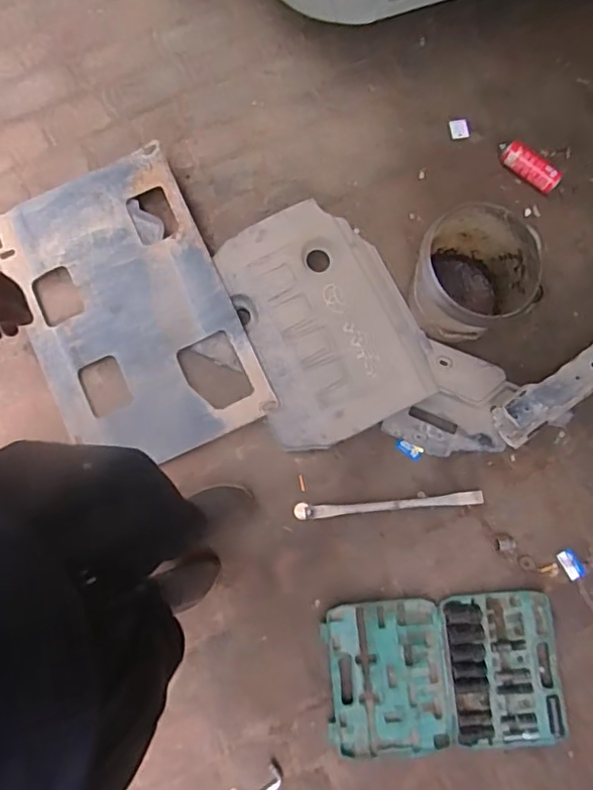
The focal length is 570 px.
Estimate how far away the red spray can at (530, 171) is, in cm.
142.6
